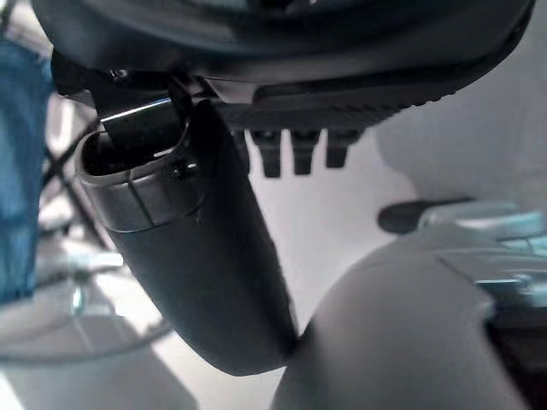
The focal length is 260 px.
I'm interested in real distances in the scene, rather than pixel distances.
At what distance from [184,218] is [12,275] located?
19.83 inches

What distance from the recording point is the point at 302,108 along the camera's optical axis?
0.071m

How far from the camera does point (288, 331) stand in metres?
0.092

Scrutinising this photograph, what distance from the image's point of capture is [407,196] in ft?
1.685

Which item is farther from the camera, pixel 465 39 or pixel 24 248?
pixel 24 248

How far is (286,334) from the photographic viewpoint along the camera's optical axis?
0.091 meters

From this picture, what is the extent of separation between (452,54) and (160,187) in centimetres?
7.0

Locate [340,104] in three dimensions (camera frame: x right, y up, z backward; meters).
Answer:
(0.018, 0.029, -0.070)

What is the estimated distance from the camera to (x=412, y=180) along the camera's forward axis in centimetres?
50.9

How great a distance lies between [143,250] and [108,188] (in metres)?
0.018

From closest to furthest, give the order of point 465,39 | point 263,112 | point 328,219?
1. point 465,39
2. point 263,112
3. point 328,219

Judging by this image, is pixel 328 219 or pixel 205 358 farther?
pixel 328 219

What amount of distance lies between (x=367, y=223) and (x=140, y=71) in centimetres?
53.9

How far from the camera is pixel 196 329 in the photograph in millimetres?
81

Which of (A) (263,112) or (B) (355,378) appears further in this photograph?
(B) (355,378)

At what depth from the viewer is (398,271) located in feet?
0.484

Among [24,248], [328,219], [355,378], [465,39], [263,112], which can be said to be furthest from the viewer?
[328,219]

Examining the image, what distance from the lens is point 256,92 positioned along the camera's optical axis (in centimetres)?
6.4

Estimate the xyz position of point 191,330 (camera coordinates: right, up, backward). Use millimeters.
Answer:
(-26, -37, -82)

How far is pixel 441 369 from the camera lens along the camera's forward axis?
4.81 inches

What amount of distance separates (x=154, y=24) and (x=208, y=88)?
0.019 metres

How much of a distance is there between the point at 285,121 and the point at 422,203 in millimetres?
503

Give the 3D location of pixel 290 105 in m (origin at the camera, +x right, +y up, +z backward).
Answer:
(0.005, 0.029, -0.070)
